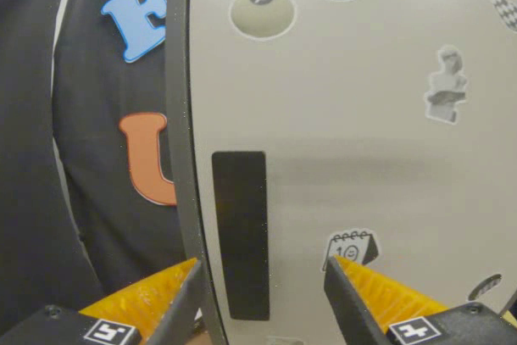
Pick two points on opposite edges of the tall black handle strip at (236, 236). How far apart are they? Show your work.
Actual size ≈ 3.9 cm
Edge pixels: (218, 237), (268, 235)
Size in pixels = √((268 − 218)² + (237 − 235)²) = 50 px
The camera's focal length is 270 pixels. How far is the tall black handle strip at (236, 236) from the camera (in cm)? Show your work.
Distance = focal length × actual size ÷ size in pixels = 270 × 3.9 ÷ 50 = 21.1 cm
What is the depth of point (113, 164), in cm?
77.4
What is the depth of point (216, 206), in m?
0.20
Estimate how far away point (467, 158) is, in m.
0.17
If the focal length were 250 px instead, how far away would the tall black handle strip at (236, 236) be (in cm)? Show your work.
Distance = focal length × actual size ÷ size in pixels = 250 × 3.9 ÷ 50 = 19.5 cm
